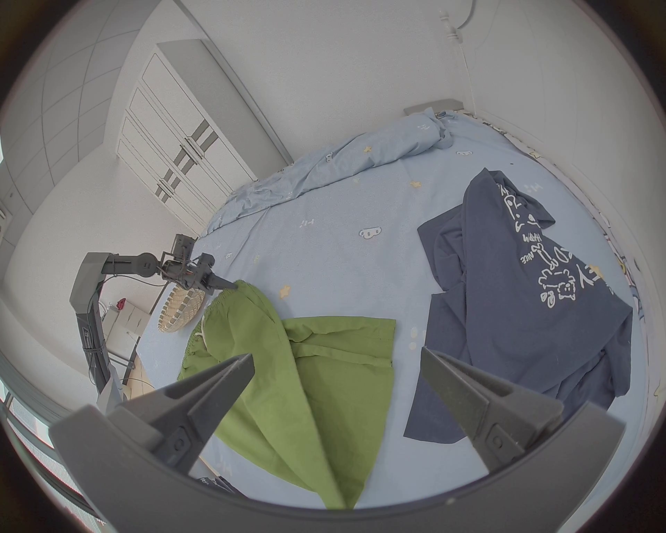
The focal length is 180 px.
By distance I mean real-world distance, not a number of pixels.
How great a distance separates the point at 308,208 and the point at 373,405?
0.581 meters

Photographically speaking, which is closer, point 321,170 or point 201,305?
point 201,305

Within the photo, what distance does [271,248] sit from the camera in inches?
21.79

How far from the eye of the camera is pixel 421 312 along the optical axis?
0.244 meters

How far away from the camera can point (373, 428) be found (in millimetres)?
173

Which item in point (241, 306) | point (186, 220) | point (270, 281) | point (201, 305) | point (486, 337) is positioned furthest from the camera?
point (186, 220)

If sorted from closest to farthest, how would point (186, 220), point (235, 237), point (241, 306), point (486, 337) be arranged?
point (486, 337) → point (241, 306) → point (235, 237) → point (186, 220)

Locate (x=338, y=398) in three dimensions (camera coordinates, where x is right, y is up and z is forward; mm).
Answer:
(8, -182, 216)

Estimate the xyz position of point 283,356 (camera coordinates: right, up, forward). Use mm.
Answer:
(-79, -145, 269)

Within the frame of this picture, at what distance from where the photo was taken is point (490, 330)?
0.170 metres

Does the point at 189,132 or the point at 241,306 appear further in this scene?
the point at 189,132

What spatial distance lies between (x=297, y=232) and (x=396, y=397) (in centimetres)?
47.5

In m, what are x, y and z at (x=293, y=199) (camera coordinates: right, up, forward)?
(-0.165, 0.288, 0.725)

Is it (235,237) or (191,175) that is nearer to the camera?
(235,237)

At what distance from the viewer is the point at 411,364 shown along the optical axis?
208 millimetres

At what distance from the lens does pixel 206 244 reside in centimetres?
100.7

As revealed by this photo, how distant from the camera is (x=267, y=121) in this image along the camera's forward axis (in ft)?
4.368

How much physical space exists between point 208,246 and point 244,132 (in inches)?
40.24

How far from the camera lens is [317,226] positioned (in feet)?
1.661

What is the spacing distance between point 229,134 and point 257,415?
1.640 meters

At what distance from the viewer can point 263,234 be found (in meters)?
0.646

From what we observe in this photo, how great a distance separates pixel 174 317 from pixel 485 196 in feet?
2.793

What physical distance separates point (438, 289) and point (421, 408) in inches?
6.72
